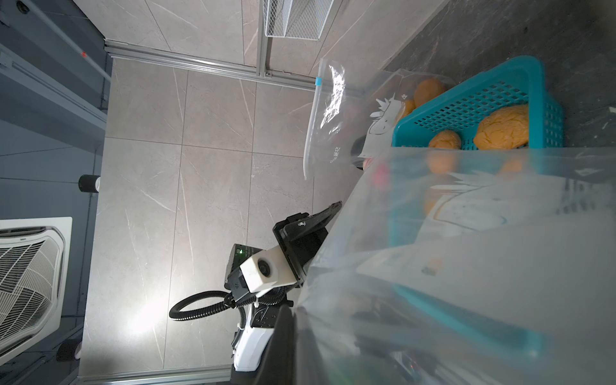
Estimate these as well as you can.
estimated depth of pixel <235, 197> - 818mm
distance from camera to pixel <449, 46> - 487mm
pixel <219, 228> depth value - 799mm
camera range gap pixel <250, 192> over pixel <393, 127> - 345mm
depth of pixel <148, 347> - 732mm
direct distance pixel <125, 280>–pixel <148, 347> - 226mm
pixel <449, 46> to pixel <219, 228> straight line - 827mm
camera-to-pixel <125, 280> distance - 733mm
